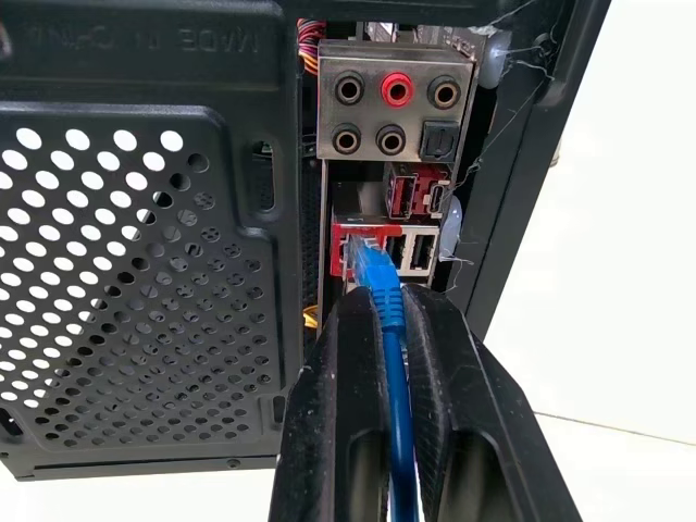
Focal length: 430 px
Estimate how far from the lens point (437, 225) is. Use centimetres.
13.1 centimeters from the camera.
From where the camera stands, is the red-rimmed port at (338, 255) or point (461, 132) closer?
Point (461, 132) is the nearer one.
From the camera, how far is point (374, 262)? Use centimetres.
11.2 centimeters.
